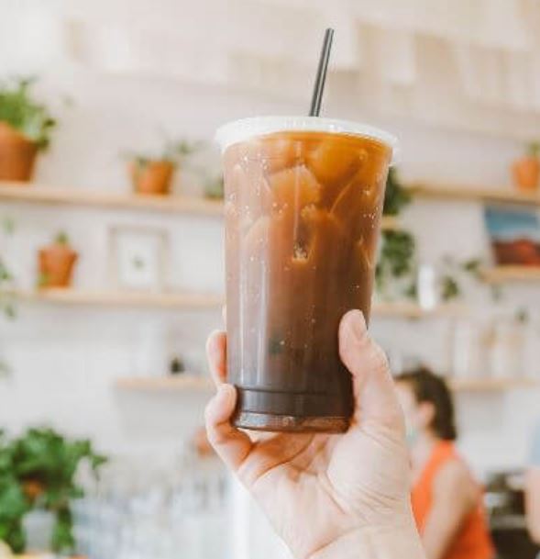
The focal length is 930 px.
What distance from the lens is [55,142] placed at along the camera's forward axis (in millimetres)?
4301

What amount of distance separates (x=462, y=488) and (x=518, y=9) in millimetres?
1804

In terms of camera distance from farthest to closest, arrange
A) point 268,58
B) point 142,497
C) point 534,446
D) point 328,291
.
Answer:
point 268,58
point 142,497
point 534,446
point 328,291

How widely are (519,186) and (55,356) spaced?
2693 millimetres

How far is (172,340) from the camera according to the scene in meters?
4.40

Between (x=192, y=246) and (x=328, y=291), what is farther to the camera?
(x=192, y=246)

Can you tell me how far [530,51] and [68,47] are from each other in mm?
1956

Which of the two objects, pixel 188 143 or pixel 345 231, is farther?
pixel 188 143

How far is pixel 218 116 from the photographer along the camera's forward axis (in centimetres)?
464

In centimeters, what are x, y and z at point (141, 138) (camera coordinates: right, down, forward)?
(-61, -68, 446)

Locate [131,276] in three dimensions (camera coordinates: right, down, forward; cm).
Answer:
(-64, -1, 429)

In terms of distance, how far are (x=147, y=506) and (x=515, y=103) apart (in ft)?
8.84

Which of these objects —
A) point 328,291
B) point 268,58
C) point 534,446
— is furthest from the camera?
point 268,58

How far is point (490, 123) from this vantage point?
16.6 ft

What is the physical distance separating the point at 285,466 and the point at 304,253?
330 millimetres

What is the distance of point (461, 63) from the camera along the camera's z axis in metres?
4.59

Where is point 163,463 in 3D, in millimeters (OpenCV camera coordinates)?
(-500, 861, 4375)

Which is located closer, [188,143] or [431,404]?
[431,404]

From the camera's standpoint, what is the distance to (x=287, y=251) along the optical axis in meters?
1.09

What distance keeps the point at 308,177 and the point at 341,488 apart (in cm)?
40

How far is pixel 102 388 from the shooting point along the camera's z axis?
14.2 ft

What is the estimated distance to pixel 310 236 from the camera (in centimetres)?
108

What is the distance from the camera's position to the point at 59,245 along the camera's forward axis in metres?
4.09
